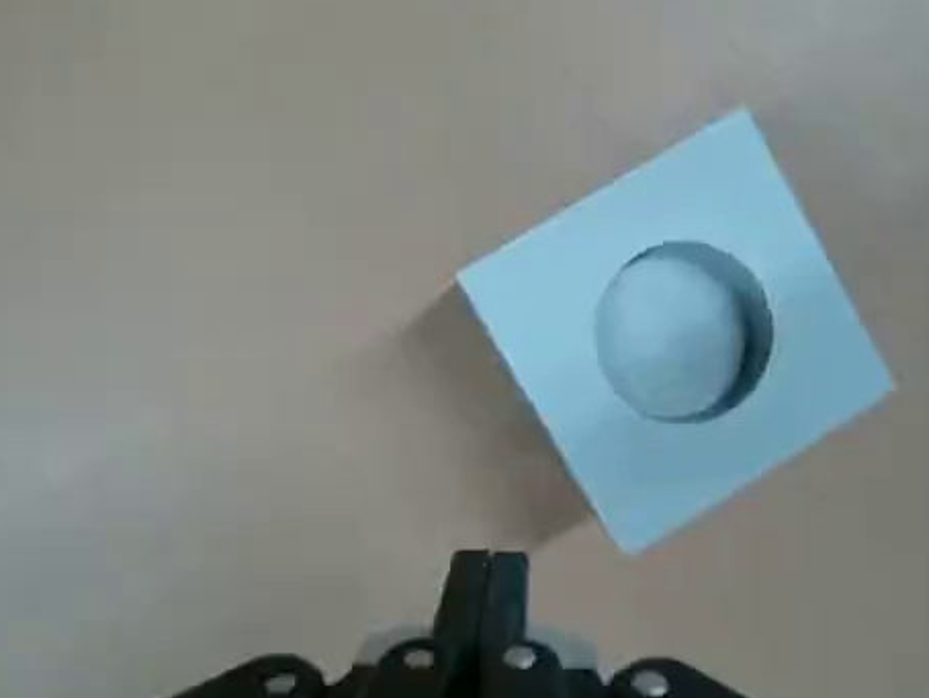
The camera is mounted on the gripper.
Say the depth of the block seen at (676, 326). Roughly is fine. Write numbers in words. -> Two hundred twenty-six millimetres.
What would you say the width of the block seen at (676, 326) is? Roughly is fine. Write numbers in words. -> Eighty-nine millimetres.
